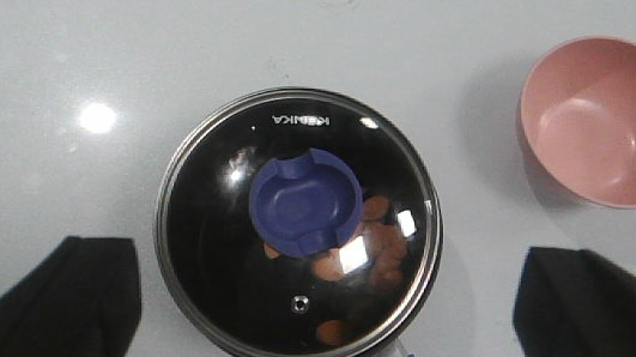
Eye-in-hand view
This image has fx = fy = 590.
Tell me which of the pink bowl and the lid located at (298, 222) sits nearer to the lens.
lid
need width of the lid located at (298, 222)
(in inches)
6.6
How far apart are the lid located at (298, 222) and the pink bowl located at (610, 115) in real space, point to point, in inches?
11.8
